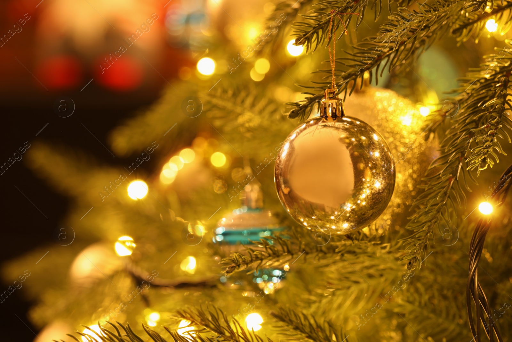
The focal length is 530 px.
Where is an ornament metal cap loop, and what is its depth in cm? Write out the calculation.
Pixel: (331, 105)
Edge pixels: (331, 88), (332, 119)
Size in pixels = sqrt((332 - 331)^2 + (119 - 88)^2) = 31 px
Real size: about 1.5 cm
Distance = focal length * real size / size in pixels = 530 * 1.5 / 31 = 25.6 cm
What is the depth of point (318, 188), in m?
0.252
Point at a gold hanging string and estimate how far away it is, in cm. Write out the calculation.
Pixel: (334, 42)
Edge pixels: (331, 87), (339, 12)
Size in pixels = sqrt((339 - 331)^2 + (87 - 12)^2) = 75 px
Real size: about 3.7 cm
Distance = focal length * real size / size in pixels = 530 * 3.7 / 75 = 26.1 cm
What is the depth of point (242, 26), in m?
0.459
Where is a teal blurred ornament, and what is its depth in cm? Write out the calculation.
Pixel: (251, 231)
Edge pixels: (244, 168), (265, 292)
Size in pixels = sqrt((265 - 244)^2 + (292 - 168)^2) = 126 px
Real size: about 8.8 cm
Distance = focal length * real size / size in pixels = 530 * 8.8 / 126 = 37.0 cm
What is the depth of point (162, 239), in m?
0.453
